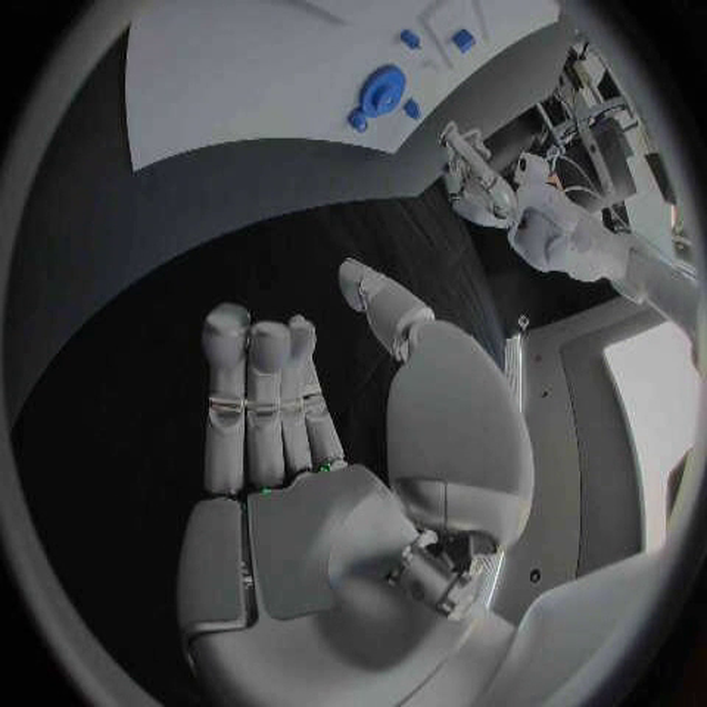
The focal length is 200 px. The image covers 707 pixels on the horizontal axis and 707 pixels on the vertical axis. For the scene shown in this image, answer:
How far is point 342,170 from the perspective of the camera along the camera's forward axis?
0.291m

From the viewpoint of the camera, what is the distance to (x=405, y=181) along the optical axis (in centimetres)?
50.5

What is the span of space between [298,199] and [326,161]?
0.076 metres

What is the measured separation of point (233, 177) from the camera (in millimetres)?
167

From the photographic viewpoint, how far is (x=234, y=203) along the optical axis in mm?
204

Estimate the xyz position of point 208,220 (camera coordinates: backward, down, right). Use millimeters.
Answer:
(-192, -134, -174)

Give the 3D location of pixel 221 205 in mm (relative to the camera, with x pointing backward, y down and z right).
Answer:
(-190, -146, -154)

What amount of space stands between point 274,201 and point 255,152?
0.103m

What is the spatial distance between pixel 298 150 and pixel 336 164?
3.66 inches

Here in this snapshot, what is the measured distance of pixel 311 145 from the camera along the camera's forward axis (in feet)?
0.647

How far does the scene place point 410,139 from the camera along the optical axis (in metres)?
0.292

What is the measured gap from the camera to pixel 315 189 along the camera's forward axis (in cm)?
30.2

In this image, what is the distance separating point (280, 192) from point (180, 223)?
0.147m

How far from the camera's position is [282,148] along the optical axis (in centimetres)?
17.5

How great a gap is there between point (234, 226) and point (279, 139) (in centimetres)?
12.5

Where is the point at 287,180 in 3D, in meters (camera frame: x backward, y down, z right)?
(-0.235, -0.197, -0.084)

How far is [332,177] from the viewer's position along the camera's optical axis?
0.972 ft
